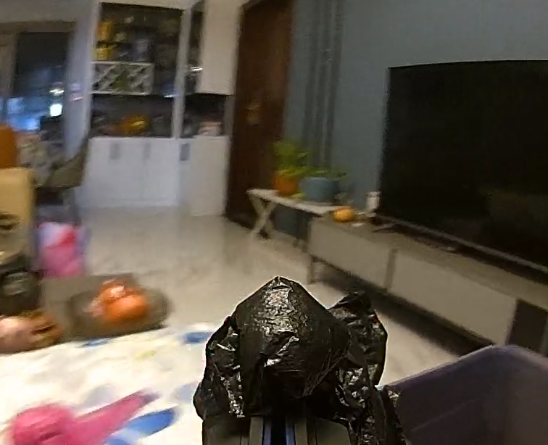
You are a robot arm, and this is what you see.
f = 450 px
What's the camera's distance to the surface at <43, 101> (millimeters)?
Somewhere near 4183 millimeters.

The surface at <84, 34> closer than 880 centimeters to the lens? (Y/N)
Y

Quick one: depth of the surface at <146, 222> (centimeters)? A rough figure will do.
I'd estimate 400 centimeters.

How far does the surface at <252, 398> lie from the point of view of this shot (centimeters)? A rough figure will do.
The camera is 9 centimeters from the surface at <252, 398>.

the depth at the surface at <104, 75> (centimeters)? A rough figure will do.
441 centimeters or so.

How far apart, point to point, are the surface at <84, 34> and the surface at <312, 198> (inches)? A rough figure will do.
Estimated: 132 inches.

